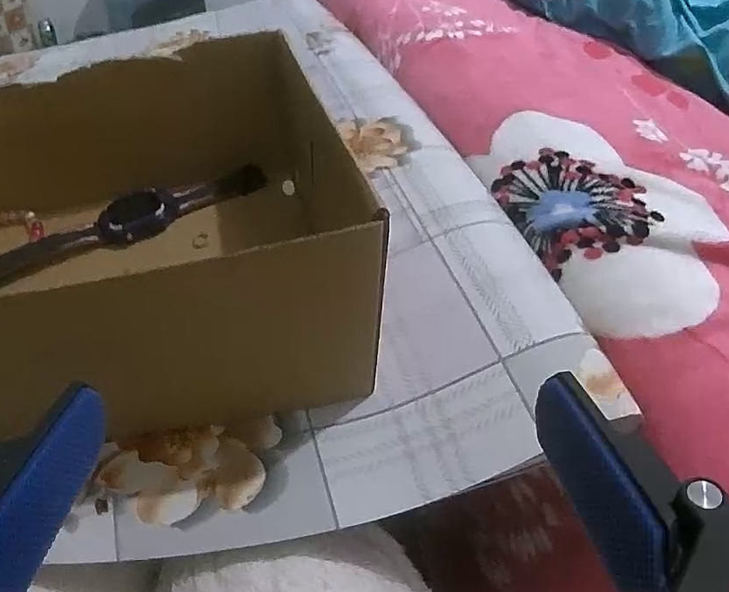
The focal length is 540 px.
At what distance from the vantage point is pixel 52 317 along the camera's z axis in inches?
6.63

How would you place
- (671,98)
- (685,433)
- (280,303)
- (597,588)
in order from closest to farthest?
(280,303) → (685,433) → (597,588) → (671,98)

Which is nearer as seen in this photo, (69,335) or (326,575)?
(69,335)

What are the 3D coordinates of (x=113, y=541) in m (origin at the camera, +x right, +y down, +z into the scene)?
(-0.109, 0.114, 0.205)

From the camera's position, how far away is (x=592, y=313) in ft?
0.93

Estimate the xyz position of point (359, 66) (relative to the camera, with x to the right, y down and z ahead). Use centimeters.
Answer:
(-0.3, -23.2, 51.1)

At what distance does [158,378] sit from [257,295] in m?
0.06

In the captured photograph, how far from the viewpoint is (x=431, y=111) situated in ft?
1.49

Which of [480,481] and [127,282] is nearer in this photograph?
[127,282]

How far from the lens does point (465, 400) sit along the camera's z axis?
251 mm

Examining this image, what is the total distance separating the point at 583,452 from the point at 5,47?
229.0cm

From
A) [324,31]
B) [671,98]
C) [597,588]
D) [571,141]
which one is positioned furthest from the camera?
[324,31]

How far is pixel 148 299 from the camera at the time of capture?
17.6cm

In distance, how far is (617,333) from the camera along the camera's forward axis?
0.27 meters

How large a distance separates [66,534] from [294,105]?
0.27 metres

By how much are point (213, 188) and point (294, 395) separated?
0.628ft

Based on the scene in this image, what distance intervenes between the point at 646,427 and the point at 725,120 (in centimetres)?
38.2

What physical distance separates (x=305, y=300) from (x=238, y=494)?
99 millimetres

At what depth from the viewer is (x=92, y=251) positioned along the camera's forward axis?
0.33m

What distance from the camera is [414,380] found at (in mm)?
263

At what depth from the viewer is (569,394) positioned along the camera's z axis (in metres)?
0.10

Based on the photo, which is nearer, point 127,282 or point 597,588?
point 127,282

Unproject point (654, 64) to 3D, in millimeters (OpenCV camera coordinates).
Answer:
(341, -252, 510)
